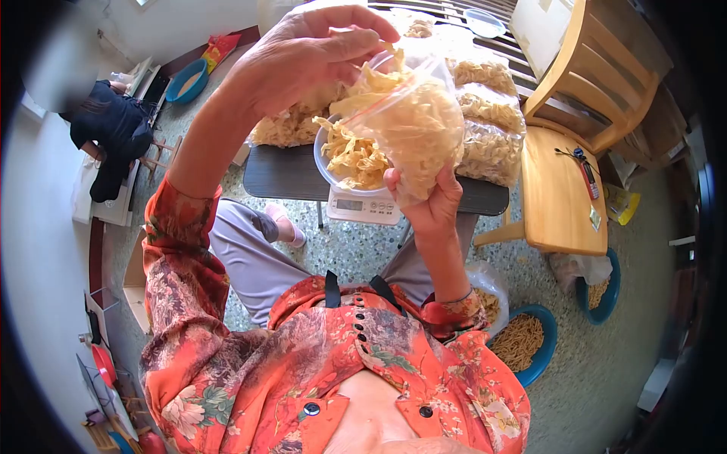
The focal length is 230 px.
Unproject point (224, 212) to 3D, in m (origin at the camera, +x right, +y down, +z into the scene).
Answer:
(-0.326, -0.023, 0.493)

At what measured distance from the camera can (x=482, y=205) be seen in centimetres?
44.4

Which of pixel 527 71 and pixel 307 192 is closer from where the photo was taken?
pixel 307 192

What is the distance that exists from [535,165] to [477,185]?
0.952ft

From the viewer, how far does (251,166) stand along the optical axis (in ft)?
1.572

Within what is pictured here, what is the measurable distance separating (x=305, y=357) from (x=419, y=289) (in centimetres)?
30.6

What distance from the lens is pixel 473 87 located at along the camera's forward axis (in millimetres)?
340

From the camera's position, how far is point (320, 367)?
202 mm

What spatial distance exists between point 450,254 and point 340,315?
0.182 metres

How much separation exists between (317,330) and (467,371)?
210 millimetres

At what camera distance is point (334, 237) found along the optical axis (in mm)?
960

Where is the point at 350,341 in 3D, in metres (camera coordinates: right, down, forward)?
(-0.011, 0.139, 0.247)

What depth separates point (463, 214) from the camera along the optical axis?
45.5 centimetres

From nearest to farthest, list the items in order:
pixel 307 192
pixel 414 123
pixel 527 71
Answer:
1. pixel 414 123
2. pixel 307 192
3. pixel 527 71

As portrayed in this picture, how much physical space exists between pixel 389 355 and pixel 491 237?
2.314ft

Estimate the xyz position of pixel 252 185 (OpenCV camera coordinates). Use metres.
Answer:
(-0.237, -0.080, 0.470)

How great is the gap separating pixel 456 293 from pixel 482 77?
1.323ft

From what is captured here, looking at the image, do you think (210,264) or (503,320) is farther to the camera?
(503,320)

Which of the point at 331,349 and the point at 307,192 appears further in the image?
the point at 307,192

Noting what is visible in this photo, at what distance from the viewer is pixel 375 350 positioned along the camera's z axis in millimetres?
247

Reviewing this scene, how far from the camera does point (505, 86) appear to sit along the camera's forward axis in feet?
1.116

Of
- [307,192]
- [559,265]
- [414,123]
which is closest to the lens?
[414,123]

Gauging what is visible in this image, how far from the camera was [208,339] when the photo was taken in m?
0.159
